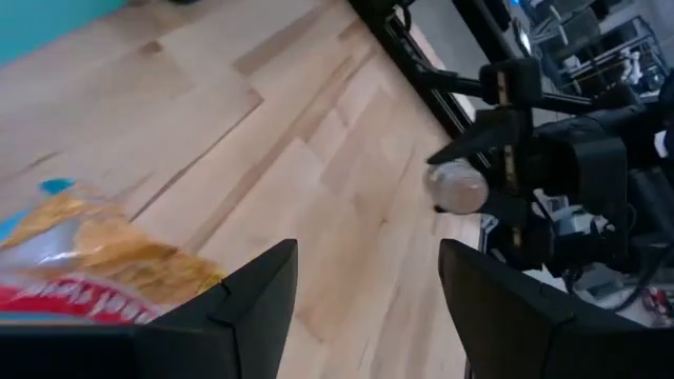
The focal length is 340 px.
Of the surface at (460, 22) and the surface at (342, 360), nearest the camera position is the surface at (342, 360).
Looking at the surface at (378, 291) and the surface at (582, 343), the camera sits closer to the surface at (582, 343).
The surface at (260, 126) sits 30.6 cm from the camera.
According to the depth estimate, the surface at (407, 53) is 52.8 cm from the camera.
